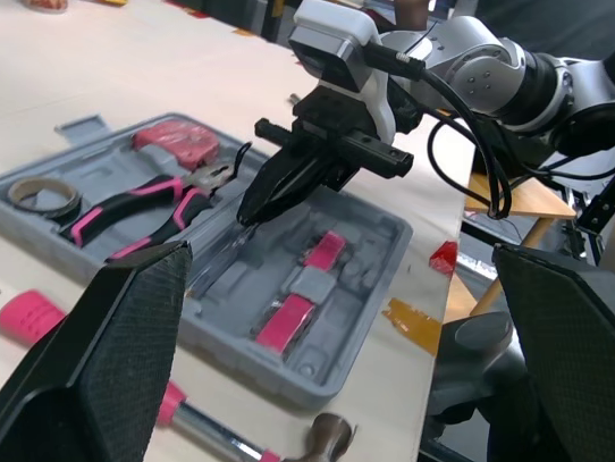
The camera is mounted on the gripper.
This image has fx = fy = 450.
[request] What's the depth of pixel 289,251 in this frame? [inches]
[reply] approximately 12.3 inches
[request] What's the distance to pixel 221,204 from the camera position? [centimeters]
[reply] approximately 32.0 centimeters
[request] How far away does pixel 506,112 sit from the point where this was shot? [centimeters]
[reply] approximately 35.0 centimeters
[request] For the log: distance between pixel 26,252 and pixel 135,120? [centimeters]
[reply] approximately 19.6 centimeters
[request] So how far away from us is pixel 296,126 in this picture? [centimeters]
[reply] approximately 31.5 centimeters
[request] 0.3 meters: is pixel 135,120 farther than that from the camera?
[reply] yes
